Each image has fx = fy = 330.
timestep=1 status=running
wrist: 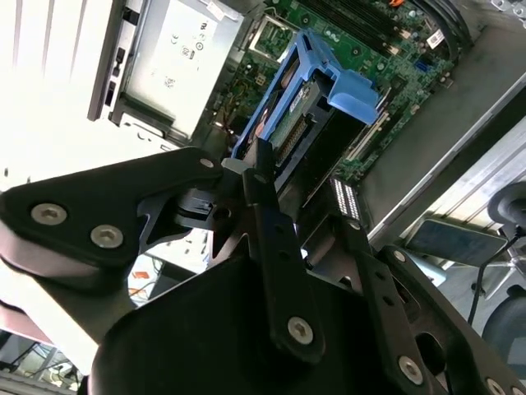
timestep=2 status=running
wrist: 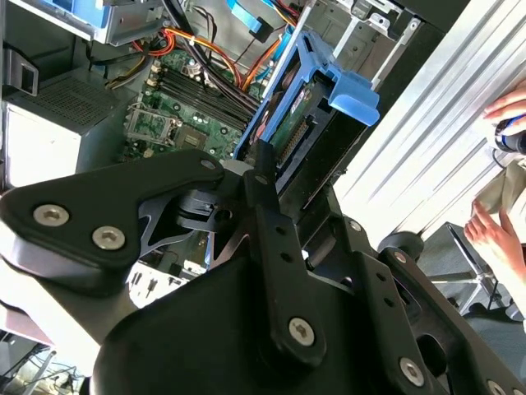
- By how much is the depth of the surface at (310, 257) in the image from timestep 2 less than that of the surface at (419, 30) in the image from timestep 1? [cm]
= 26.0
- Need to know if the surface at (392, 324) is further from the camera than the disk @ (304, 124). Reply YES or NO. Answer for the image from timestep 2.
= NO
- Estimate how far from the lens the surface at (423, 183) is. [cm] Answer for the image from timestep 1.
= 33.9
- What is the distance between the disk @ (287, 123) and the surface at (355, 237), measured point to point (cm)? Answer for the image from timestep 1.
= 5.8
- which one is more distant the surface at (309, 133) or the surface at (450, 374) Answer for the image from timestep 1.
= surface at (309, 133)
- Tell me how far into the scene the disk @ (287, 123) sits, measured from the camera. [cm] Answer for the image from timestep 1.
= 14.3
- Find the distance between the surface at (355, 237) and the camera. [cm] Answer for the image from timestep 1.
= 11.5
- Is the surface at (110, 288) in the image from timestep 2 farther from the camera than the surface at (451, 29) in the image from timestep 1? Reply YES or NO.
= NO
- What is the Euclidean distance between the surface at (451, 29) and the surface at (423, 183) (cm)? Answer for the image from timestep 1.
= 16.0
